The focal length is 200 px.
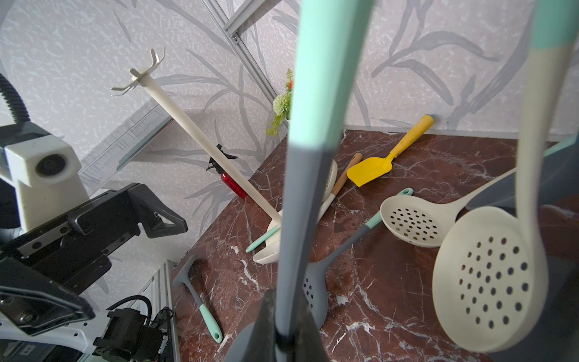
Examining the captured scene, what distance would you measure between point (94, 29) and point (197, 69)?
264 millimetres

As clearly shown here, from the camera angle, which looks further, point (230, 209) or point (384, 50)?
point (230, 209)

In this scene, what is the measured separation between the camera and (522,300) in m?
0.131

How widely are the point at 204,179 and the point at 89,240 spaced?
60.0 centimetres

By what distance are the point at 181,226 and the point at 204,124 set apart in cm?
59.8

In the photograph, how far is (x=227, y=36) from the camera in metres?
0.712

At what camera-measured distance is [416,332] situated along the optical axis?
0.876ft

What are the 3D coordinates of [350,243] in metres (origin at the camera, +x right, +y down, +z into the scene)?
(0.119, 0.101, 0.358)

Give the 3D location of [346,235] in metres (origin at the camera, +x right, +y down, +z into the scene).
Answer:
(0.129, 0.099, 0.410)

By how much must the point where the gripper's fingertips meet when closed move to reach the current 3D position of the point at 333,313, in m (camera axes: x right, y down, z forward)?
(0.084, 0.152, 0.242)

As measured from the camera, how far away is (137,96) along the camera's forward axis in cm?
63.3

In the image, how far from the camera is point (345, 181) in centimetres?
48.6

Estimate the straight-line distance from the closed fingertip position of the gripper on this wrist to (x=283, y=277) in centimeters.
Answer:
4.7

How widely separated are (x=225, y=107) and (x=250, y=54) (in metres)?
0.202

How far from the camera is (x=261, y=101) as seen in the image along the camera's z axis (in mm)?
838

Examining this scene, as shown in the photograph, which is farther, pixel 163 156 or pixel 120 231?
pixel 163 156

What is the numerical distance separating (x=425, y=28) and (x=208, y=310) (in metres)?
0.707

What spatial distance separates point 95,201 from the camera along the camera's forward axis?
21.9 centimetres

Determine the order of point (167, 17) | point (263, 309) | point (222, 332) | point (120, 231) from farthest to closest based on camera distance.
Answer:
point (167, 17) > point (222, 332) > point (120, 231) > point (263, 309)

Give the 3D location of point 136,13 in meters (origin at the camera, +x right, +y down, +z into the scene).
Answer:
(-0.422, -0.456, 0.587)

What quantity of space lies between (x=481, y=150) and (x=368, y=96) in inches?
10.35

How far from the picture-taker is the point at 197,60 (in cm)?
69.0

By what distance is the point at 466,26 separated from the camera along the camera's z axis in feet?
1.009

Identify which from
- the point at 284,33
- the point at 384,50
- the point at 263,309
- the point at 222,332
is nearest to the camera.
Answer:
the point at 263,309

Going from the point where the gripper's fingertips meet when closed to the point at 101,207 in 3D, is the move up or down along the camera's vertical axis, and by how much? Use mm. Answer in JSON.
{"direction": "up", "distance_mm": 25}

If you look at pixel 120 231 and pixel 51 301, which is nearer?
pixel 51 301

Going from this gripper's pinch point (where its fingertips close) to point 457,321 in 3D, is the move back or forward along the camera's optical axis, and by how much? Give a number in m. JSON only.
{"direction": "forward", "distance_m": 0.080}
